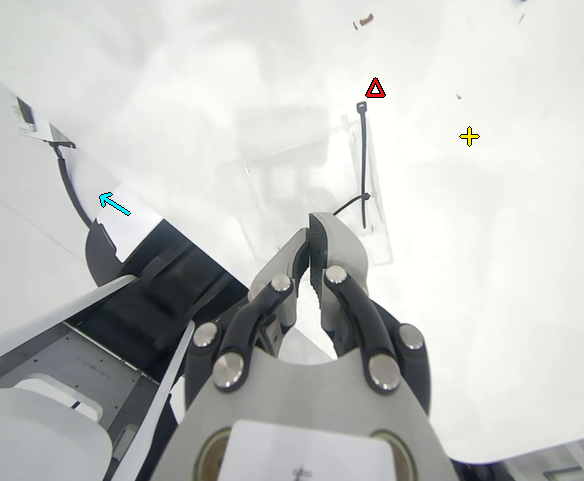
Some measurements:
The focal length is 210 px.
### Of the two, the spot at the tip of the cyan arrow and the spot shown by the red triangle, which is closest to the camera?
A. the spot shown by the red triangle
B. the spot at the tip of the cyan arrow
A.

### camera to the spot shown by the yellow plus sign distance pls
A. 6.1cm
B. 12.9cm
B.

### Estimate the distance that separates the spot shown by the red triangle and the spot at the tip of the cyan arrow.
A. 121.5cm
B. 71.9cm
A.

